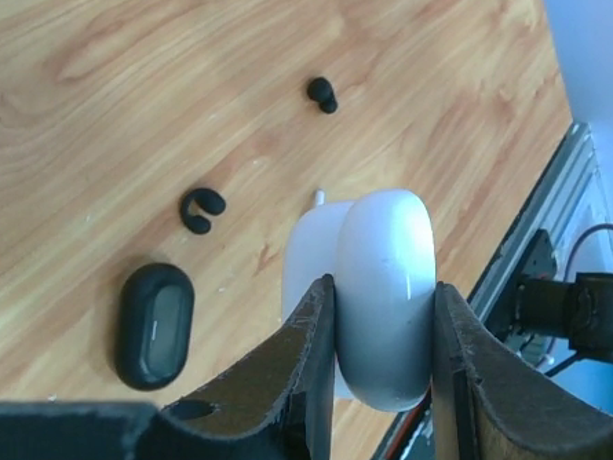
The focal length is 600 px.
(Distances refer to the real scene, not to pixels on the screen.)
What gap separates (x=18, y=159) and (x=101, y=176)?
39 millimetres

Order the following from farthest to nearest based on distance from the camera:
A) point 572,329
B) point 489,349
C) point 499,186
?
1. point 499,186
2. point 572,329
3. point 489,349

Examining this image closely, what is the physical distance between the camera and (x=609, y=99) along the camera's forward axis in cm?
75.2

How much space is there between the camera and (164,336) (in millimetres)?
323

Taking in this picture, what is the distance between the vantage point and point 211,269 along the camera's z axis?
369 mm

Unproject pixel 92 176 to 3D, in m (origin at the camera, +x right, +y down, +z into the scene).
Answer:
(-0.106, -0.027, 0.318)

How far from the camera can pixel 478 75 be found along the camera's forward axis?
57.9 cm

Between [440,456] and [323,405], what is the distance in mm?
32

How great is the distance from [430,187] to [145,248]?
10.90 inches

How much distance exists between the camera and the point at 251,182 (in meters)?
0.387

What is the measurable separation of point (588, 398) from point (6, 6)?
85.6 cm

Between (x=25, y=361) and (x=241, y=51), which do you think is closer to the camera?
(x=25, y=361)

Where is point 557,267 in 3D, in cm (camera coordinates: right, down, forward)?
(31.8, 4.8, 72.0)

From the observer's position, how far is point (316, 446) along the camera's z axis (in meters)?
0.089

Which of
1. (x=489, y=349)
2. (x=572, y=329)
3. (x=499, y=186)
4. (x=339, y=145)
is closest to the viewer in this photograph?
(x=489, y=349)

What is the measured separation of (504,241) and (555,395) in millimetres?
591

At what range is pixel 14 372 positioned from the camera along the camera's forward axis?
11.69 inches

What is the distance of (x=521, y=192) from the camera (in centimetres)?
65.9

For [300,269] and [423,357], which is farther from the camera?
[300,269]

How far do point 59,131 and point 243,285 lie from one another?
14.0 centimetres

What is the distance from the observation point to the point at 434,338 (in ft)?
0.426

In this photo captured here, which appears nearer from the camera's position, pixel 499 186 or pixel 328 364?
pixel 328 364

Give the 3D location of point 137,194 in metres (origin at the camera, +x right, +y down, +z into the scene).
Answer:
(-0.089, -0.019, 0.334)
